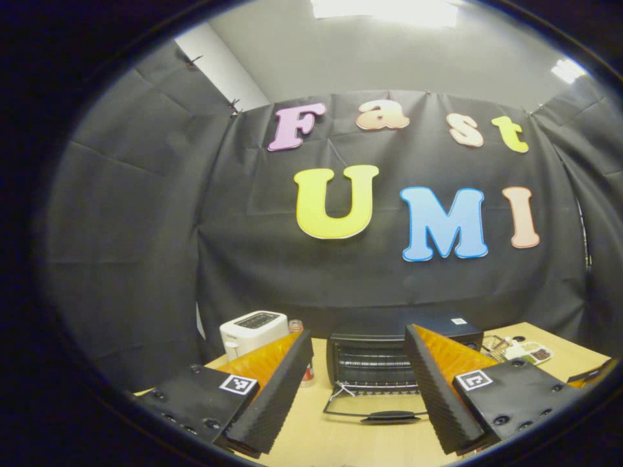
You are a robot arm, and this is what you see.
**Work out how much farther the point at (191, 200) lies from the camera than the point at (344, 364) does. (in cm) Tell me briefly.**
42 cm behind.

**Work out how much farther the point at (220, 321) lies from the camera than the point at (218, 373) does. (in cm) Tell me briefly.**
81 cm behind.

**Work out how much farther the point at (206, 154) lies from the camera than the point at (405, 388) does. (in cm) Tell me briefly.**
64 cm behind.

